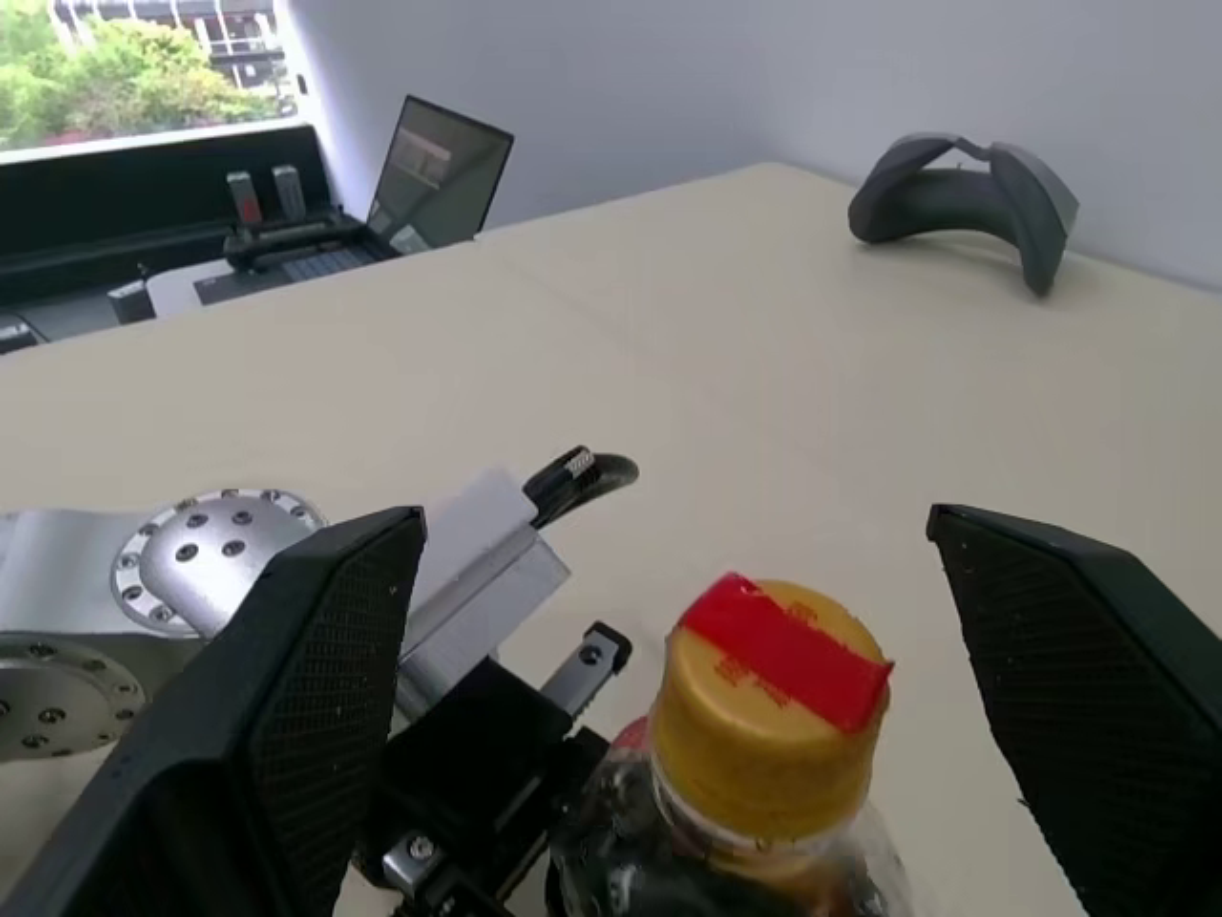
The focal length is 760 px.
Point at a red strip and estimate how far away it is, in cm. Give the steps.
Location: (795, 658)
Endpoints: (700, 599), (879, 704)
Size in the image = sqrt((879 - 700)**2 + (704 - 599)**2) = 208 px
True size ~ 2.5 cm
Depth = focal length * true size / size in the image = 760 * 2.5 / 208 = 9.1 cm
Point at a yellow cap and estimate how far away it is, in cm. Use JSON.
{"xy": [757, 763], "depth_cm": 8.8}
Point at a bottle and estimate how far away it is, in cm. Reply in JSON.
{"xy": [722, 810], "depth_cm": 9.3}
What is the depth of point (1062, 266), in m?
0.58
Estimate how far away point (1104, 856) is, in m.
0.07
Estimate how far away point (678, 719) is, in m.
0.09
